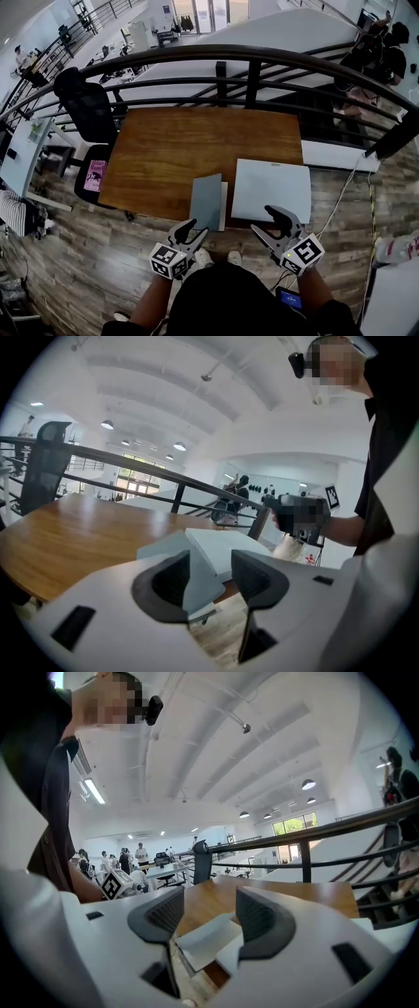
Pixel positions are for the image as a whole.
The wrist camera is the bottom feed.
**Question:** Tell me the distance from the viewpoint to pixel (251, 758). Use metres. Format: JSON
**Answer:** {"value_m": 2.72}

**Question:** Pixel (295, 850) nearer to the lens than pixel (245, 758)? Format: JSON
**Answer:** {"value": false}

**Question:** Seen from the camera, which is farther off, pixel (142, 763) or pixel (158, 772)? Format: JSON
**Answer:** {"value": "pixel (158, 772)"}

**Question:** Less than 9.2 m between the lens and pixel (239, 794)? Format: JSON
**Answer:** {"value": true}

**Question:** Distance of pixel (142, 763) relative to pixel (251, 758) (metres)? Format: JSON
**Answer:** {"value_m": 3.34}

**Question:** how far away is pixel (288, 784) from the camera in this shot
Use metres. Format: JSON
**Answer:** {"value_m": 4.02}

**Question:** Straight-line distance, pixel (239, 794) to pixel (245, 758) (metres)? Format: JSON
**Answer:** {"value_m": 2.37}

